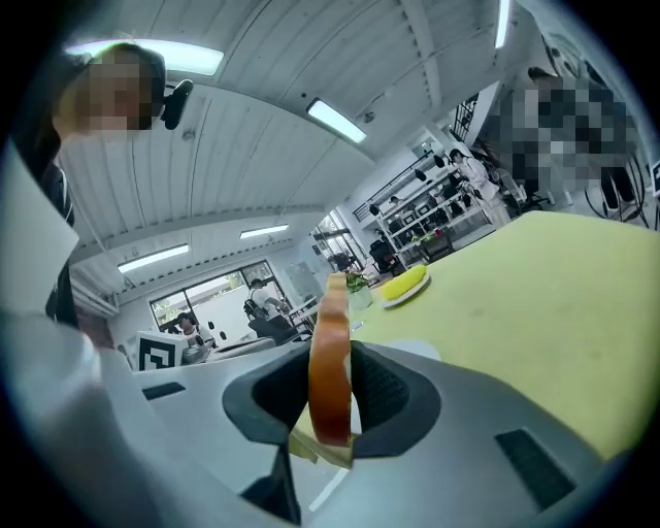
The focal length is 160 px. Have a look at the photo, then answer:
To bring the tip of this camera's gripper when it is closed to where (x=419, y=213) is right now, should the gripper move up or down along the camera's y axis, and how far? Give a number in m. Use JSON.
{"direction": "up", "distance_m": 1.061}

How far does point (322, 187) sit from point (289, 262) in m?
2.693

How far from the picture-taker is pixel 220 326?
335.1 cm

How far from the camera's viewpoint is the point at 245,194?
2.323 meters

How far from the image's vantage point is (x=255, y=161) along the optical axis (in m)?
1.838

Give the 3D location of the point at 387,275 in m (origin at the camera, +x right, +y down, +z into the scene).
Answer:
(1.341, 0.265, 3.711)

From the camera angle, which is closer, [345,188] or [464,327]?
[464,327]

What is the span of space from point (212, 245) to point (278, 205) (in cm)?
178.2

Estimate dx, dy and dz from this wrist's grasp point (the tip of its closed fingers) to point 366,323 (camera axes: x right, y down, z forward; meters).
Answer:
(0.098, 0.105, 0.296)

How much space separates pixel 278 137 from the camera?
167.9 cm

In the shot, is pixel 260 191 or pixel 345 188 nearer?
pixel 260 191

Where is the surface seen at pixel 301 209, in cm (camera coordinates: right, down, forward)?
(-79.1, -139.5, 373.6)

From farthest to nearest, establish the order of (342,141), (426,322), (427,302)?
(342,141), (427,302), (426,322)

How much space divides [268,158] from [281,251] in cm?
339.1

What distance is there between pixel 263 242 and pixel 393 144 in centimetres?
435.2

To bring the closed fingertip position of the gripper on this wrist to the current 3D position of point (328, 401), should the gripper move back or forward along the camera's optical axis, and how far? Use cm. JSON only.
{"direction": "back", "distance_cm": 3.3}

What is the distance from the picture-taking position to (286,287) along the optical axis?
465.8 cm

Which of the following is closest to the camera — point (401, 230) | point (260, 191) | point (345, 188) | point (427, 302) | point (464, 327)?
point (464, 327)

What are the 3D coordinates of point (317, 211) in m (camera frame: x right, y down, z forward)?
(-0.438, -1.465, 4.116)

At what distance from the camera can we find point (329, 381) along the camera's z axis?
0.250ft

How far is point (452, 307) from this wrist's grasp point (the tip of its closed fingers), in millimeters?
260

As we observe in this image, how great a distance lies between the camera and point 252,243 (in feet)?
13.474

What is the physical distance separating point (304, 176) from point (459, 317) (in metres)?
3.236

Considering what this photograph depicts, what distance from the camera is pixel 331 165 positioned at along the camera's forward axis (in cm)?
282.7

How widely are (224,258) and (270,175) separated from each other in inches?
107.96

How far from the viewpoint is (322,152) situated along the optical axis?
2351mm

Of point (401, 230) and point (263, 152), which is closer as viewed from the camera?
point (263, 152)
